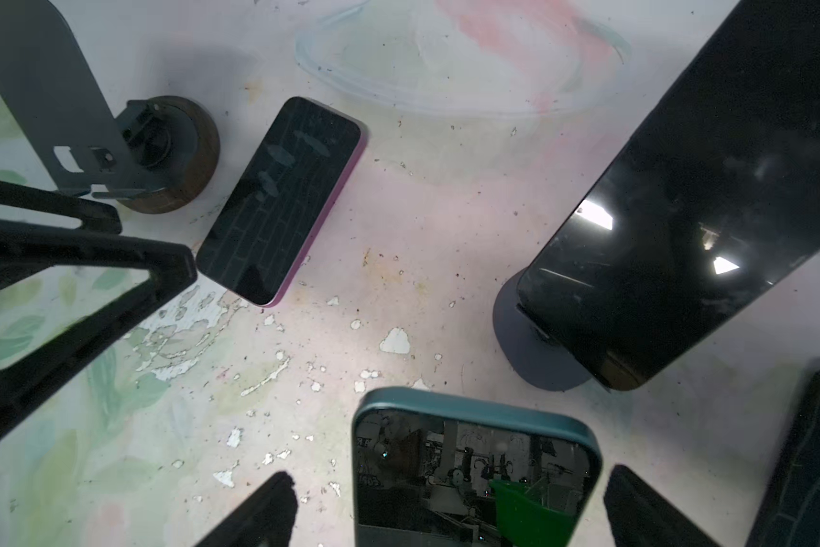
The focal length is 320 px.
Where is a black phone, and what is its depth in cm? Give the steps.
Location: (254, 248)
Opposite edges: (231, 289), (333, 110)
Apparent size = √((333 - 231)² + (289 - 110)²) = 206 px
Real size ≈ 14.8 cm
Depth = focal length × real size / apparent size = 320 × 14.8 / 206 = 23.0 cm
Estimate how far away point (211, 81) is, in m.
0.275
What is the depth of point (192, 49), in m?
0.280
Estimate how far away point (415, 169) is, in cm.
25.2
